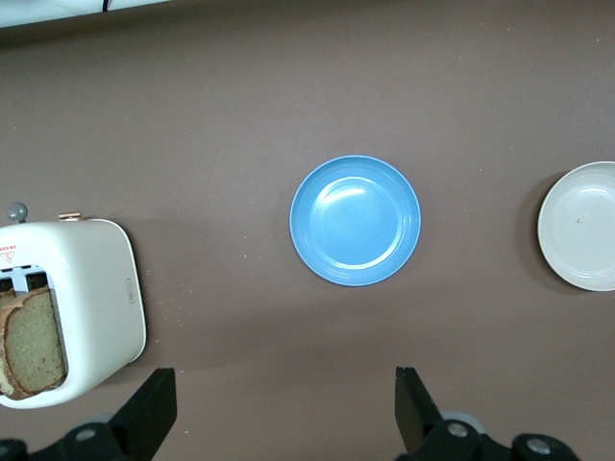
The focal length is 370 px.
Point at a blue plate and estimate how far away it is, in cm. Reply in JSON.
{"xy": [356, 210], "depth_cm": 58.1}
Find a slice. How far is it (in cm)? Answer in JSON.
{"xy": [33, 367], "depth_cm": 39.9}
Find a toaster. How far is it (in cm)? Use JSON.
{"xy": [82, 256], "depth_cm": 46.5}
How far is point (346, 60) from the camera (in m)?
0.580
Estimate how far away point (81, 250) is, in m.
0.467
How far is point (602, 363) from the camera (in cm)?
59.2
